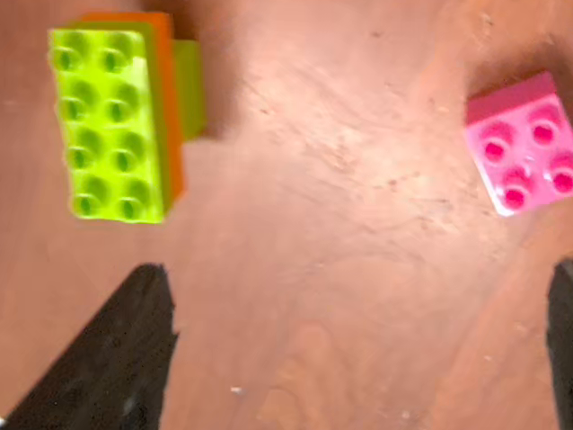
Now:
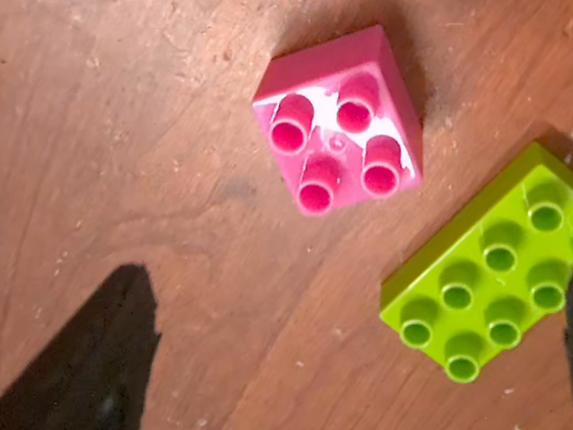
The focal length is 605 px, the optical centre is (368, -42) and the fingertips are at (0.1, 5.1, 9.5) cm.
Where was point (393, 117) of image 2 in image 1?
[571, 135]
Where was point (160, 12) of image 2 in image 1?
[383, 69]
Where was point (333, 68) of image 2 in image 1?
[524, 101]
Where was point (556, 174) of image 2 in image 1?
out of view
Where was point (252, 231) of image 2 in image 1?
[450, 239]
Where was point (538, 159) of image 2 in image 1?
out of view
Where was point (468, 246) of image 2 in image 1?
out of view
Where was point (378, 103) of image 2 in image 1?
[560, 124]
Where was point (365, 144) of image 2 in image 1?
[552, 156]
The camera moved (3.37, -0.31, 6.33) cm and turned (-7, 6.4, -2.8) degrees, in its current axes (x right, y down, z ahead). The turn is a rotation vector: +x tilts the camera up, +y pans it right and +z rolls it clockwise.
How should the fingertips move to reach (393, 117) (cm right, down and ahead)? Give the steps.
Same point in image 1: (571, 135)
Lens distortion: small
With the camera's turn undone = (571, 135) rotated by (7, -6.4, 2.8) degrees = (487, 61)
Parallax in x = 487 − 393 = 94 px
Pixels from centre = 487 − 368 = 119 px
Depth = (focal length × move right − pixels from centre × move ahead) ÷ parallax = (605 × 3.37 − 119 × 6.33) ÷ 94 = (2038.85 − 753.27) ÷ 94 = 1285.58 ÷ 94 = 13.7 cm
Right of the camera ≈ 0.6 cm
Down from the camera ≈ 3.3 cm
From the fingertips = (right, down, depth) − fingertips = (0.6, 3.3, 13.7) − (0.1, 5.1, 9.5) = (0.5, -1.8, 4.2) cm
Between the fingers? no
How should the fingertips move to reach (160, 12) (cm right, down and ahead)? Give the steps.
Same point in image 1: (383, 69)
Lens distortion: small
With the camera's turn undone = (383, 69) rotated by (7, -6.4, 2.8) degrees = (312, -7)
Parallax in x = 312 − 160 = 152 px
Pixels from centre = 312 − 368 = -56 px
Depth = (focal length × move right − pixels from centre × move ahead) ÷ parallax = (605 × 3.37 − (-56) × 6.33) ÷ 152 = (2038.85 − (-354.48)) ÷ 152 = 2393.33 ÷ 152 = 15.7 cm
Right of the camera = (x − centre x) × depth ÷ focal length = (160 − 368) × 15.7 ÷ 605 = -5.4 cm
Down from the camera = (y − centre y) × depth ÷ focal length = (12 − (-42)) × 15.7 ÷ 605 = 1.4 cm
From the fingertips = (right, down, depth) − fingertips = (-5.4, 1.4, 15.7) − (0.1, 5.1, 9.5) = (-5.5, -3.7, 6.2) cm
Between the fingers? no
